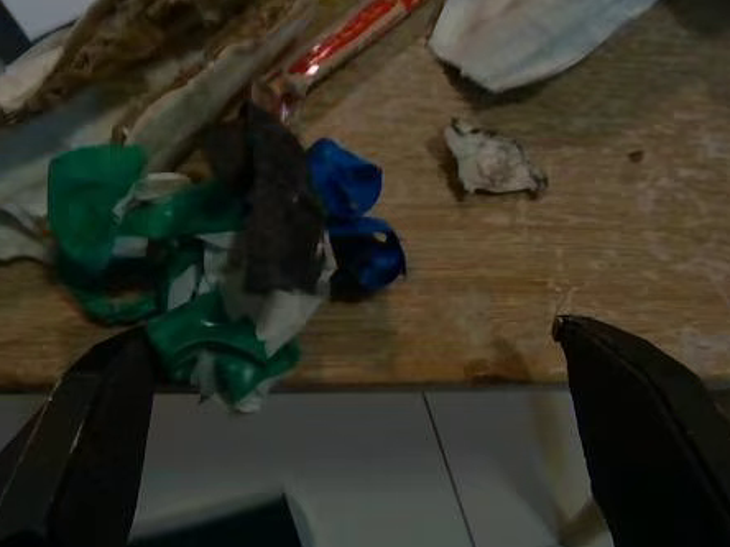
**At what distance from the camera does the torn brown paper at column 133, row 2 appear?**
12.3 centimetres

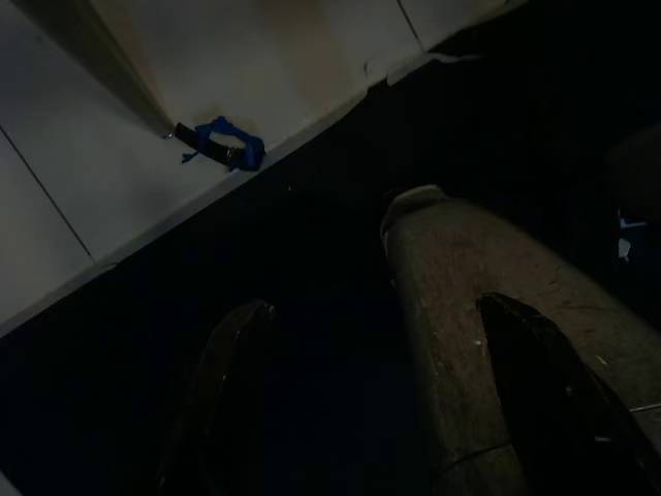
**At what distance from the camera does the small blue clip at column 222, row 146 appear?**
40.6 centimetres

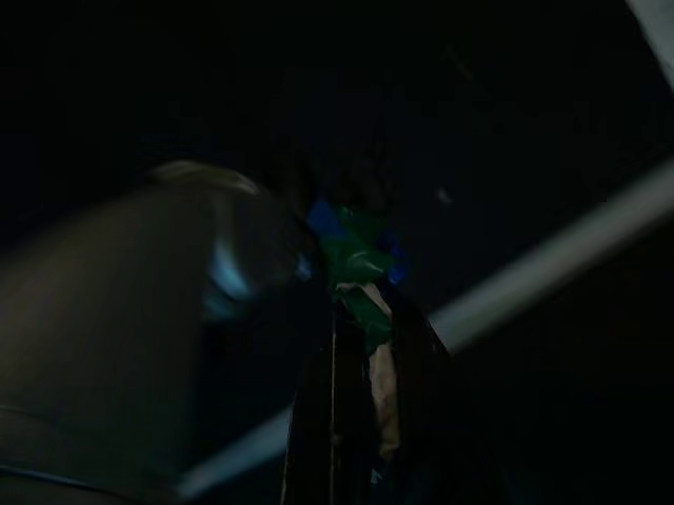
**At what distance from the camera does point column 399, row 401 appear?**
7.2 centimetres

